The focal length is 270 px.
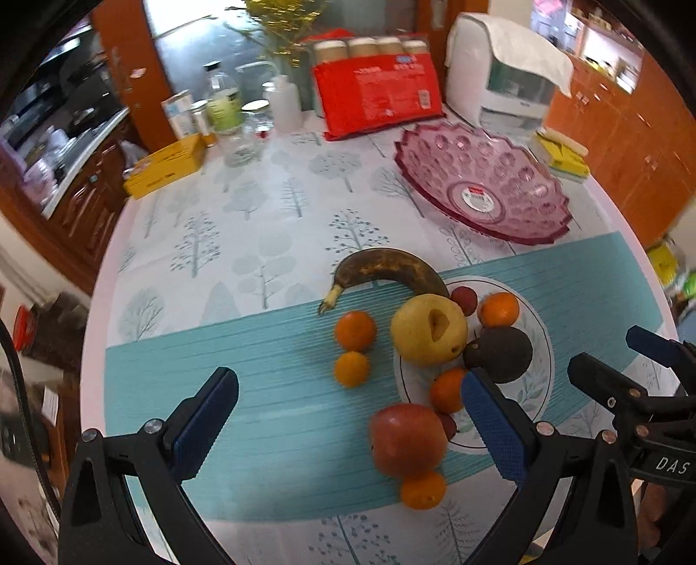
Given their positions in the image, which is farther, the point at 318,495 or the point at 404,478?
the point at 318,495

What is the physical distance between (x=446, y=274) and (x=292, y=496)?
0.989 ft

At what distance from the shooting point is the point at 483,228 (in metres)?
0.26

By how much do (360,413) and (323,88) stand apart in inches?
19.64

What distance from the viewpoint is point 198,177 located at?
0.44m

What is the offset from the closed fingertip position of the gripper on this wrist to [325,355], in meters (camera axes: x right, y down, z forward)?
(-0.021, 0.028, 0.140)

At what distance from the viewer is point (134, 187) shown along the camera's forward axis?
41.0 cm

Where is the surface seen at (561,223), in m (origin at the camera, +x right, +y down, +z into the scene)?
(0.287, -0.095, 0.261)

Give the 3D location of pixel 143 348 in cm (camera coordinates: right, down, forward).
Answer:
(-27.0, 7.2, 27.7)

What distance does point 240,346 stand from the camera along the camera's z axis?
0.28m

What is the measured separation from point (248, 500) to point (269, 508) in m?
0.02

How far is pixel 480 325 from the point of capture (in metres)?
0.28

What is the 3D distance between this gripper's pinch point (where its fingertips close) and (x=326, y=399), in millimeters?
138

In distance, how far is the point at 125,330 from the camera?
0.29m

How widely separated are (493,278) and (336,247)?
20.5 cm

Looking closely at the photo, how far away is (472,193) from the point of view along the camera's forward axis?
37.2 centimetres

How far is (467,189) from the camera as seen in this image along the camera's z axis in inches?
14.82

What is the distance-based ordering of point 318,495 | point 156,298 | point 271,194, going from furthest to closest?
point 271,194
point 156,298
point 318,495

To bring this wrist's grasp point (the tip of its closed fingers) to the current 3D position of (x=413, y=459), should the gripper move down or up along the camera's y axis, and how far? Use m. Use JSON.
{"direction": "down", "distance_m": 0.089}

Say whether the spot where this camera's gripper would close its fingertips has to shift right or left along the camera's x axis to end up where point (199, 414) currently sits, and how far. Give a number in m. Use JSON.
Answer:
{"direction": "left", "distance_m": 0.050}

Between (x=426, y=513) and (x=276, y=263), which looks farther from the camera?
(x=276, y=263)

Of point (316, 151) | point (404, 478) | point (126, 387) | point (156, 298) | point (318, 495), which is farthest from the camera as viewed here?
point (316, 151)

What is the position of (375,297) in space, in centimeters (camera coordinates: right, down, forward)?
(3.2, 0.3, 29.9)

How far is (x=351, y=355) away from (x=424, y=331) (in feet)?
0.23

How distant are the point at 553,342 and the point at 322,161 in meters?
0.45

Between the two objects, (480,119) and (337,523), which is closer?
(337,523)

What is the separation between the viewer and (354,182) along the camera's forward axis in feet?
1.28
